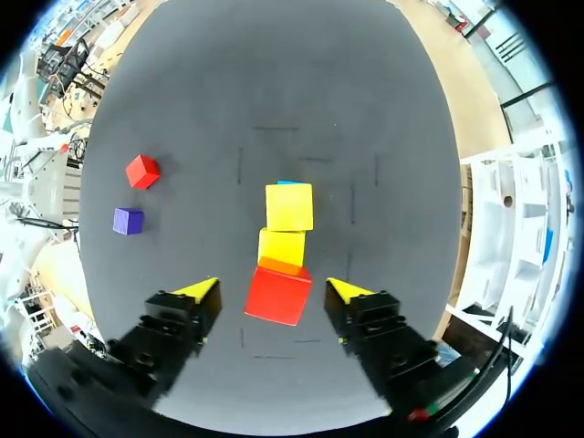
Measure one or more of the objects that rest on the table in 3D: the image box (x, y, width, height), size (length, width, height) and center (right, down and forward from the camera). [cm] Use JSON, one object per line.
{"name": "purple cube", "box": [113, 208, 31, 27], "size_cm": [3.3, 3.2, 3.1], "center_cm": [-20.9, 0.4, 18.6]}

